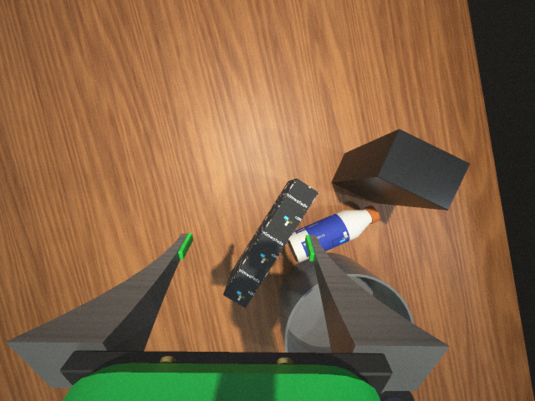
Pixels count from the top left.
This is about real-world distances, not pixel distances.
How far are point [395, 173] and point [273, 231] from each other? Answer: 7 inches
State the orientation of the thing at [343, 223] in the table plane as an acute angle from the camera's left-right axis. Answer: 23 deg
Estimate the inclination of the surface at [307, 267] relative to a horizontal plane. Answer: 90 deg
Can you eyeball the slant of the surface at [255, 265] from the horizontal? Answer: 0 deg
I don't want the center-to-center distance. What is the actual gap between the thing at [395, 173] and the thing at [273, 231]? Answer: 2 inches
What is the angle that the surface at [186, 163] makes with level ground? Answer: 0 deg
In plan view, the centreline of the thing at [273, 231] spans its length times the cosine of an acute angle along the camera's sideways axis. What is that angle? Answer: 58 deg
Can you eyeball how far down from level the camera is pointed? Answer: 87 deg
